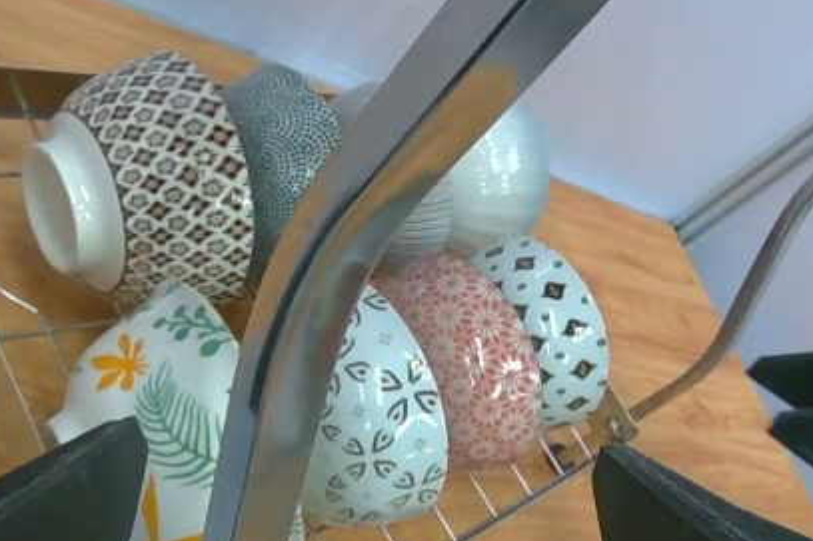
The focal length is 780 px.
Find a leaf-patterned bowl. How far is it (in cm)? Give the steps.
Position in the image: (378, 466)
Edges: (363, 524), (412, 335)
Span in pixels = sqrt((412 - 363)^2 + (524 - 335)^2) = 195 px
Actual span: about 8.0 cm
Depth = focal length * actual span / span in pixels = 780 * 8.0 / 195 = 32.0 cm
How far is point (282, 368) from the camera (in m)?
0.147
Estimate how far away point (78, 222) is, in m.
0.298
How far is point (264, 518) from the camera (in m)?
0.170
